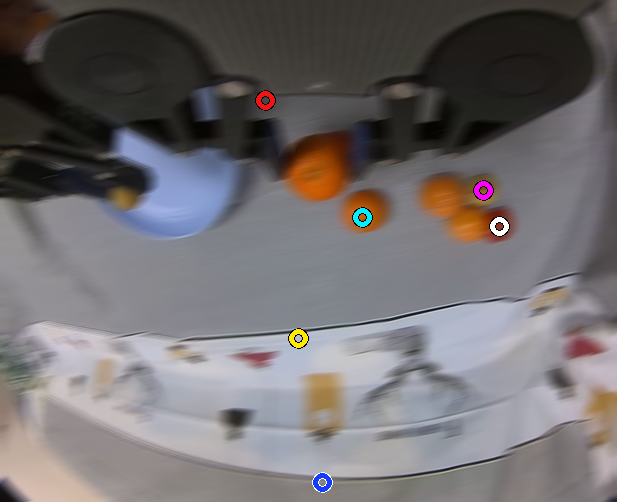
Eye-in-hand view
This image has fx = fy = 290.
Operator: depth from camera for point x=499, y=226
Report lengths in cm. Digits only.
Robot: 23.6
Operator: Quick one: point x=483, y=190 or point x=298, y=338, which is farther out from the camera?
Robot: point x=298, y=338
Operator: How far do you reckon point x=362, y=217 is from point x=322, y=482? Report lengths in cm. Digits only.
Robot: 42.2
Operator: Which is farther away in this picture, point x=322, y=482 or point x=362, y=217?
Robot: point x=322, y=482
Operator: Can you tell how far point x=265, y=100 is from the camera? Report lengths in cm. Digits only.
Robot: 21.6
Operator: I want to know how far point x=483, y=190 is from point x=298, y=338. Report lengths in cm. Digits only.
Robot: 31.8
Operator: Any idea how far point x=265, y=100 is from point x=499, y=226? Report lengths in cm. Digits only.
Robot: 24.4
